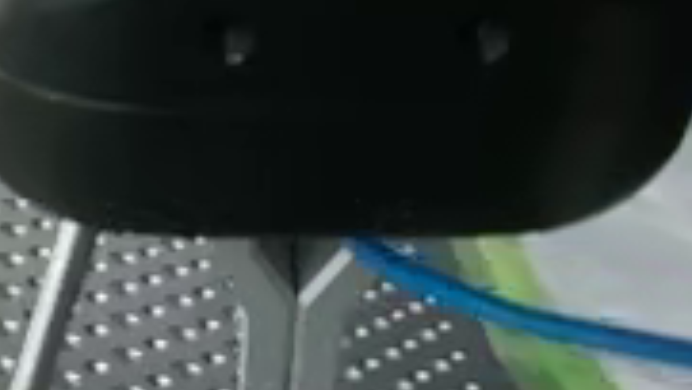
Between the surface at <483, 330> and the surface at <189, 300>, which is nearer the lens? the surface at <189, 300>
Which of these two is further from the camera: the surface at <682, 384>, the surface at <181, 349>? the surface at <682, 384>
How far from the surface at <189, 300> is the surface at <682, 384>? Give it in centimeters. 22 centimeters
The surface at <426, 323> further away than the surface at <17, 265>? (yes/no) yes
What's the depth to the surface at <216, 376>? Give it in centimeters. 36 centimeters
